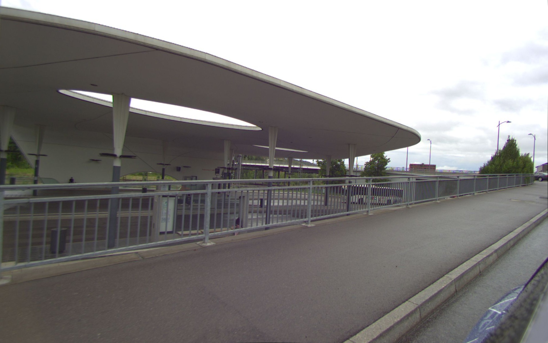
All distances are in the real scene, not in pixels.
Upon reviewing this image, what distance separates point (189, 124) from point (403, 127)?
1675 centimetres

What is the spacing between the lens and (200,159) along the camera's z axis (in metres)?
48.8

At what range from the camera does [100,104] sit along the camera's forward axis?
18799 mm

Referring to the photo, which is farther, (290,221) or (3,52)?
(290,221)

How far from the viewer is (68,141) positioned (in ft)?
121

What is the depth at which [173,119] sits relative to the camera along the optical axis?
22.8 metres

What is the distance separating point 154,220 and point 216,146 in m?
24.3

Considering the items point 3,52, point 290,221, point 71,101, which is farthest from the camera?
point 290,221

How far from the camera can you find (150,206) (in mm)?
4074

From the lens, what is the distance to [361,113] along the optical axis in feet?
54.6

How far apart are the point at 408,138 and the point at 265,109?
14.5 m

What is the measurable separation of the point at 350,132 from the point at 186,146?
1091 inches

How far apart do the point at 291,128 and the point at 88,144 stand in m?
32.1

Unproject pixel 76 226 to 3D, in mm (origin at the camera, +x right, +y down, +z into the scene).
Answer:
(-11385, 3296, 16675)

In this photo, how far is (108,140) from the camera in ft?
127

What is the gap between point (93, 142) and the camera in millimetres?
38407

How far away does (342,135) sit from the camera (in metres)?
21.1

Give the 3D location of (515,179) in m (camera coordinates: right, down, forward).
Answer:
(17.46, 0.74, 20.18)

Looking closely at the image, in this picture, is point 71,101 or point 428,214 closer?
point 428,214

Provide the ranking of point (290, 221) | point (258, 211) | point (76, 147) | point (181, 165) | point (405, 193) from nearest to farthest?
point (405, 193) → point (290, 221) → point (258, 211) → point (76, 147) → point (181, 165)

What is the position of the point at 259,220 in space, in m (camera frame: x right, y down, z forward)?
(-0.86, 4.15, 23.54)

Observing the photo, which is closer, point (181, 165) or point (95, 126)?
point (95, 126)

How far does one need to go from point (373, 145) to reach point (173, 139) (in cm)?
2180
